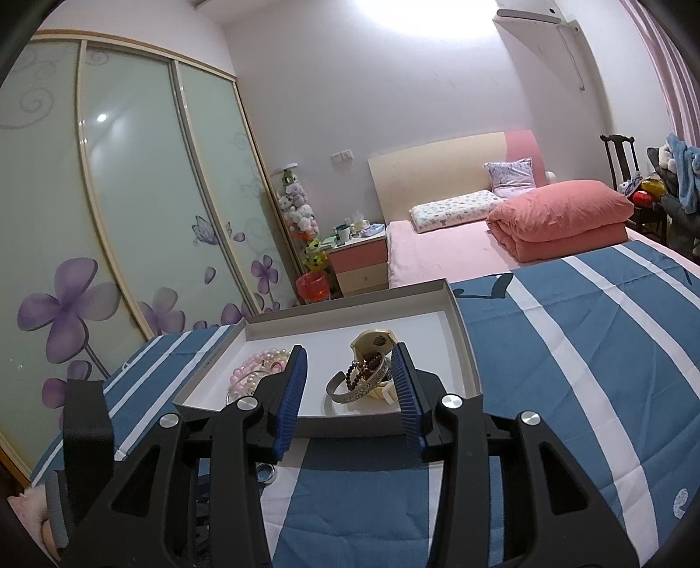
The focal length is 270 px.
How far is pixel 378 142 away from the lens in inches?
77.01

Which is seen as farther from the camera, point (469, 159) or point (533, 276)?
point (469, 159)

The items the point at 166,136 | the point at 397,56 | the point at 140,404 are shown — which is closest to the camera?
the point at 140,404

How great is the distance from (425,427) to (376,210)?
2.21 metres

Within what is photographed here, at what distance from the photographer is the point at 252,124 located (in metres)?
2.01

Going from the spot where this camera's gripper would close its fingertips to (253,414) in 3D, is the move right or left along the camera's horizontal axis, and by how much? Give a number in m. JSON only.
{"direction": "left", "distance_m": 0.031}

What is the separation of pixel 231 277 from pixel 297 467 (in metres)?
1.57

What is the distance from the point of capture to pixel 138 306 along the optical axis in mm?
838

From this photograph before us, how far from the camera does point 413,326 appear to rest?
0.32 m

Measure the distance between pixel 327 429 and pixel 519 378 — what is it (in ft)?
0.56

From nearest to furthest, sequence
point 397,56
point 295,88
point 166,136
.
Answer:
point 166,136 → point 397,56 → point 295,88

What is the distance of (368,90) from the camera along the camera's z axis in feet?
5.84

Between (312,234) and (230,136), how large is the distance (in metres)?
1.06

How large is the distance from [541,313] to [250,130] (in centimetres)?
249.7

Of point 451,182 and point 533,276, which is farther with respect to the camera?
point 451,182

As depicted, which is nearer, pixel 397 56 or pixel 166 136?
pixel 166 136

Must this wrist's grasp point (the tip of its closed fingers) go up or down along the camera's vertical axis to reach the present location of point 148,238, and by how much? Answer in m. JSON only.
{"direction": "up", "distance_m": 0.248}

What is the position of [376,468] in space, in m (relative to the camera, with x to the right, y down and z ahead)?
(0.020, 0.138, 0.167)

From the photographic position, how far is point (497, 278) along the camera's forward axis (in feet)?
1.19

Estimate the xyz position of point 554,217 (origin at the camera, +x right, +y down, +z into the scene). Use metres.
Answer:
(0.823, -0.268, 0.836)

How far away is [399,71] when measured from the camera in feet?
5.49

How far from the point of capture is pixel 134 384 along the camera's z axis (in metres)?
0.38

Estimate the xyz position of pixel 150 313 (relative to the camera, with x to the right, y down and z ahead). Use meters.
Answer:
(-0.865, 0.131, 0.934)

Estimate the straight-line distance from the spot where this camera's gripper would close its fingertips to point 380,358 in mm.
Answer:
122

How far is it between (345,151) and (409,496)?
88.58 inches

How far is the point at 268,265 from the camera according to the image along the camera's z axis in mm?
1996

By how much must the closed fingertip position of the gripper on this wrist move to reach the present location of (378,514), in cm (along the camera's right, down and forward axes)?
(1.8, 11.7, 0.1)
